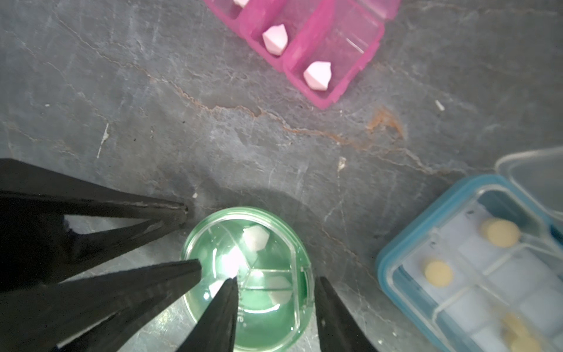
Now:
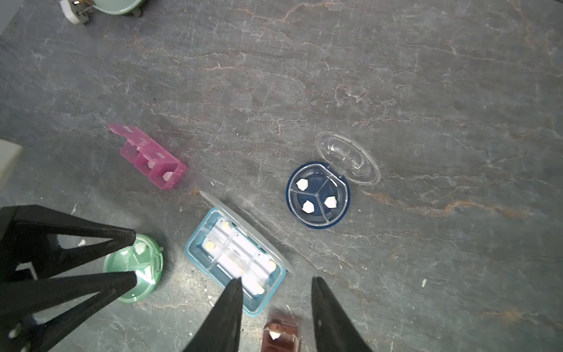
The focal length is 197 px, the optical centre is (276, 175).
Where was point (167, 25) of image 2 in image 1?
out of view
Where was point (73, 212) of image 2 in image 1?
[104, 140]
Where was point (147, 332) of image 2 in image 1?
out of view
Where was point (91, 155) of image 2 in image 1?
[128, 17]
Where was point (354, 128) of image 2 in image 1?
out of view
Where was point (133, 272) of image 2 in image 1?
moved
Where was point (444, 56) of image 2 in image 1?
out of view
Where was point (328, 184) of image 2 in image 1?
out of view
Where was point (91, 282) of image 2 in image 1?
moved
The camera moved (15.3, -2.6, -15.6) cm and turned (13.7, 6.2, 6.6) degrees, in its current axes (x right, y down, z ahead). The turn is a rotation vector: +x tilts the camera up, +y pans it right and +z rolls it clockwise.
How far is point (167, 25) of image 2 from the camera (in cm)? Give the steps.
In image 1: out of view, so can't triangulate
Estimated depth ≈ 31.8 cm
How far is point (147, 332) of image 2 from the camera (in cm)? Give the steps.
In image 1: out of view, so can't triangulate
Estimated depth ≈ 24.5 cm
